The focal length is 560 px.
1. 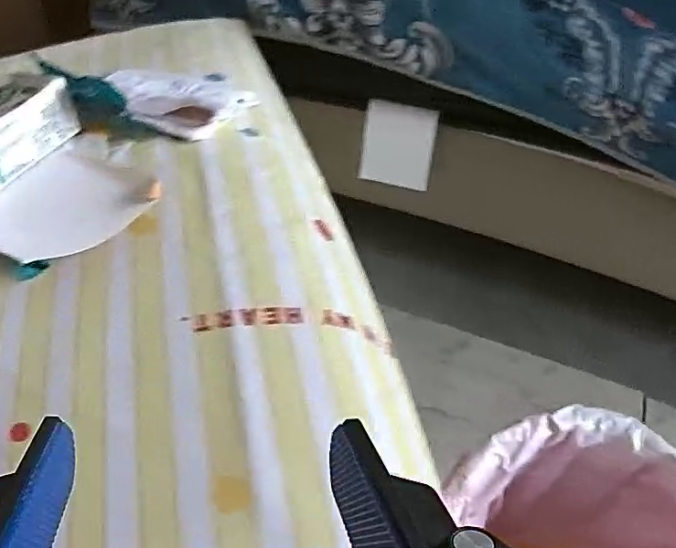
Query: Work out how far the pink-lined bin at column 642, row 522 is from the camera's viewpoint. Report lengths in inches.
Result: Roughly 15.3 inches
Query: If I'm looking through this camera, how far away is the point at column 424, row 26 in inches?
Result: Roughly 20.3 inches
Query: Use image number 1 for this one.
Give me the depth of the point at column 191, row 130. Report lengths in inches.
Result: Roughly 12.9 inches
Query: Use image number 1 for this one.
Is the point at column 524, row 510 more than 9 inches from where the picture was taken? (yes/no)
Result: Yes
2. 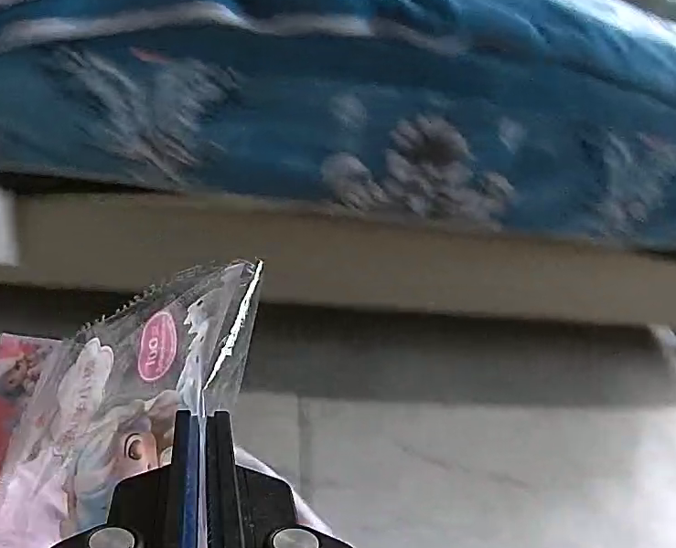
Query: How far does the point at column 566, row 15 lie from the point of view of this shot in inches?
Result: Roughly 21.5 inches
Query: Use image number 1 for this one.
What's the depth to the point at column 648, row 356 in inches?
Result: Roughly 30.2 inches
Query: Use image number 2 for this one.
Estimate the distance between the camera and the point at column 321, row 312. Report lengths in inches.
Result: Roughly 37.5 inches
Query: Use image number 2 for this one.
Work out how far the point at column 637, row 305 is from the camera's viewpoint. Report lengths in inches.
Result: Roughly 34.0 inches
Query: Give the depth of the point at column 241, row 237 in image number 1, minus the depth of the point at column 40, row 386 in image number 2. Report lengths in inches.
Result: 4.4 inches
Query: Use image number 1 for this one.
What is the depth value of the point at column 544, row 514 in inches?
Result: Roughly 17.6 inches
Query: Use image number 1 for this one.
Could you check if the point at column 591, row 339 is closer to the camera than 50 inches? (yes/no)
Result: Yes
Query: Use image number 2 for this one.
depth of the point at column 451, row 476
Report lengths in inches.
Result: Roughly 29.6 inches
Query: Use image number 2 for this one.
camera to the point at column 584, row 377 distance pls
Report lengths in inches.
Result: Roughly 38.0 inches
